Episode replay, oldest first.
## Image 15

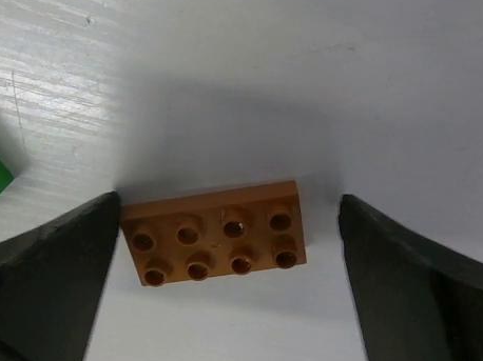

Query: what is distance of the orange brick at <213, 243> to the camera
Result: about 6.0 inches
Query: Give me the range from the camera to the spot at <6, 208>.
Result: about 6.0 inches
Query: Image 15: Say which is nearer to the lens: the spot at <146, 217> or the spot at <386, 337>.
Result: the spot at <386, 337>
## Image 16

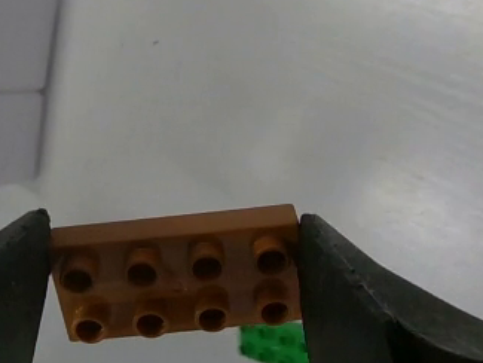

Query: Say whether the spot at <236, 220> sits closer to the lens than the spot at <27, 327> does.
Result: no
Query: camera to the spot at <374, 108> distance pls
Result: about 12.8 inches
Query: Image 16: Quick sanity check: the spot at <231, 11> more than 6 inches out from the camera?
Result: yes
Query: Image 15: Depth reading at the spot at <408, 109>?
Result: about 5.3 inches
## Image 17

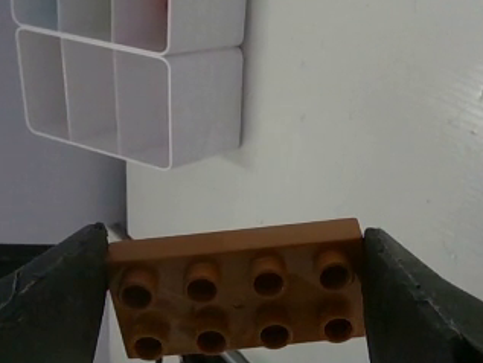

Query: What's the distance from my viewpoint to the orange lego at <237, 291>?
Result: about 5.8 inches
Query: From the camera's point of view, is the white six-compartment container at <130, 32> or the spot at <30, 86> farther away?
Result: the spot at <30, 86>
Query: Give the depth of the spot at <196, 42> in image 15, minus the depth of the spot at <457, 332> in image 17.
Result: 1.7 inches
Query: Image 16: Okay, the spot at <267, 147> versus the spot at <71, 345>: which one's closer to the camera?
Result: the spot at <267, 147>
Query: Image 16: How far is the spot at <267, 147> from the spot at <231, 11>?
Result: about 3.6 inches
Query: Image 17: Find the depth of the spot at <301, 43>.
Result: about 16.7 inches
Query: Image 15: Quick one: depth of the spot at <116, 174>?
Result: about 5.8 inches
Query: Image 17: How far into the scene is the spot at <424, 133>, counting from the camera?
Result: about 14.0 inches
